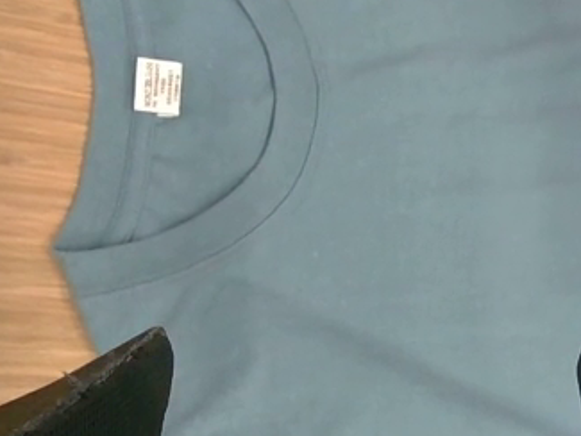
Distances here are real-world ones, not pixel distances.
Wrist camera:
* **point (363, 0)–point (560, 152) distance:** 15.0 centimetres
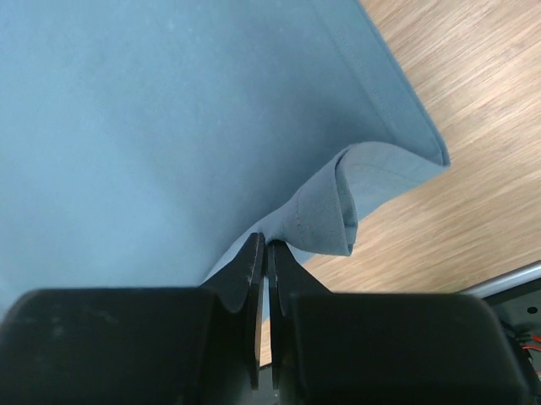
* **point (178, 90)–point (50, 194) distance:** 19.6 centimetres
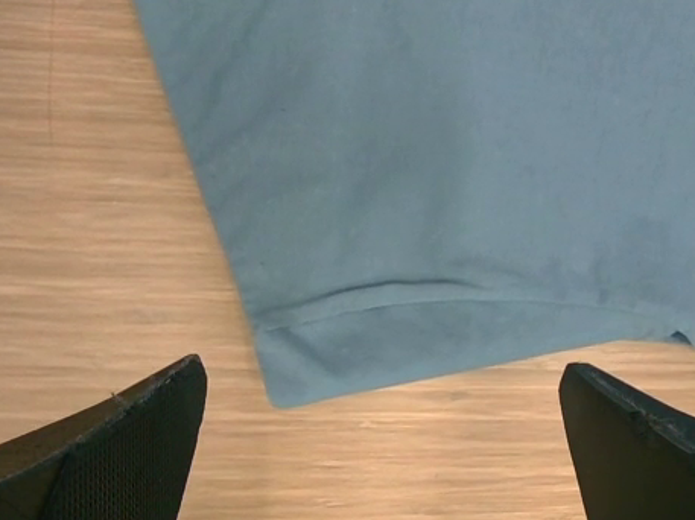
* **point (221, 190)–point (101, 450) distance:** 19.7 centimetres
